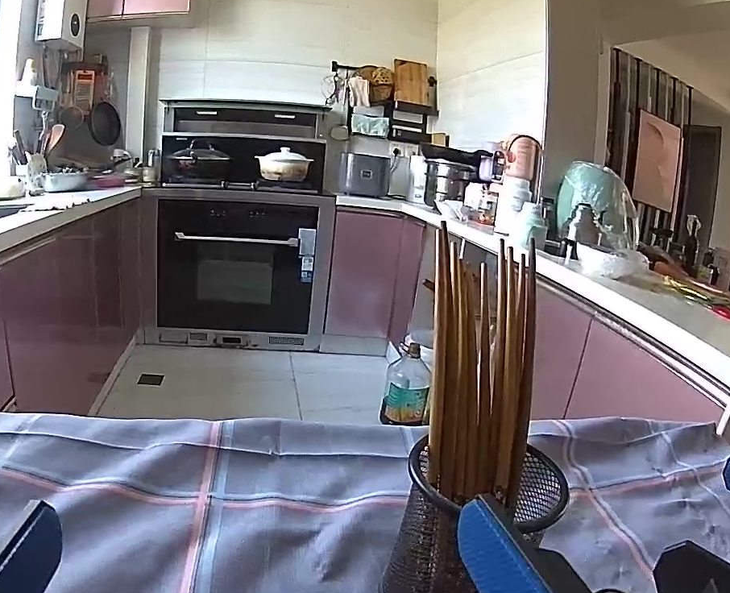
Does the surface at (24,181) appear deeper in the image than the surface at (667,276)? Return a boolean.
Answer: True
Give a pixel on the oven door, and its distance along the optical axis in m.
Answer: (307,249), 2.3 metres
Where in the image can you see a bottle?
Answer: (405,396)
